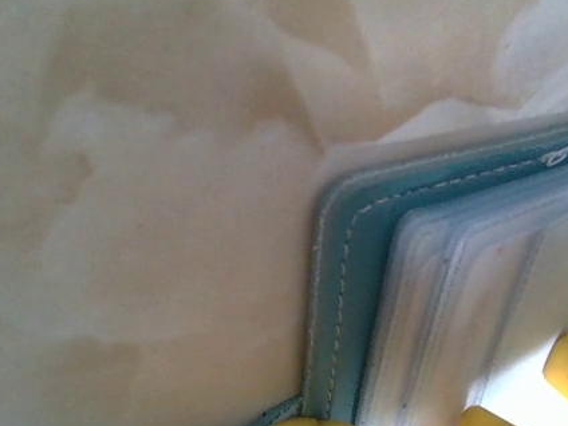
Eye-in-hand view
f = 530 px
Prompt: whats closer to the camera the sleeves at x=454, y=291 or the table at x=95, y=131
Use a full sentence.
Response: Comparing how far the sleeves at x=454, y=291 and the table at x=95, y=131 are from the camera, the nearer is the table.

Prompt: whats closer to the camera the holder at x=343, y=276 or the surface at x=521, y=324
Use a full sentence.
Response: Comparing how far the holder at x=343, y=276 and the surface at x=521, y=324 are from the camera, the nearer is the holder at x=343, y=276.

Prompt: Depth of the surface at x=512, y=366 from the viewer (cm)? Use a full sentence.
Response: Measured from the camera, the surface at x=512, y=366 is 11.0 cm away.

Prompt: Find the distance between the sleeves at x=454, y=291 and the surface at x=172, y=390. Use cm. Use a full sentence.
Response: The direct distance between the sleeves at x=454, y=291 and the surface at x=172, y=390 works out to 4.5 cm.

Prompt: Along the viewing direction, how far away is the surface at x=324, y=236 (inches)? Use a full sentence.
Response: The surface at x=324, y=236 has a depth from the camera of 2.8 in.

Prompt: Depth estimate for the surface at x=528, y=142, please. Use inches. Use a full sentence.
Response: In this image, the depth of the surface at x=528, y=142 is roughly 3.3 in.

